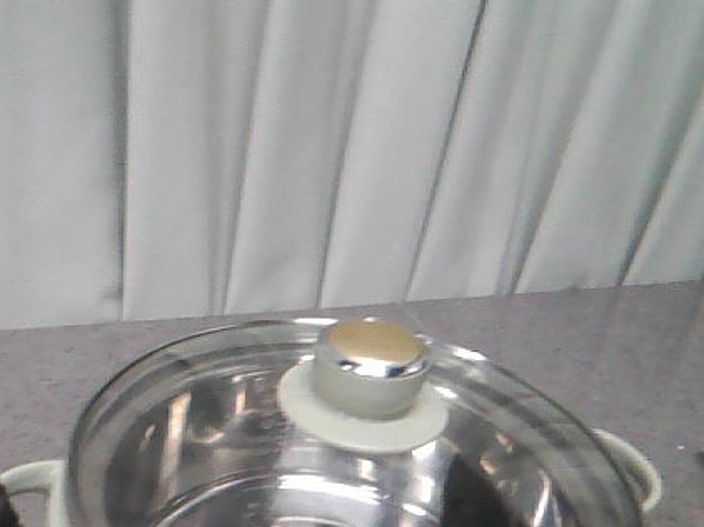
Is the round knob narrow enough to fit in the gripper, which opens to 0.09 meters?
yes
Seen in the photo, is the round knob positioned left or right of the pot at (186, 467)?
right
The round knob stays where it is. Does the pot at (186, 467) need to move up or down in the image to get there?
up
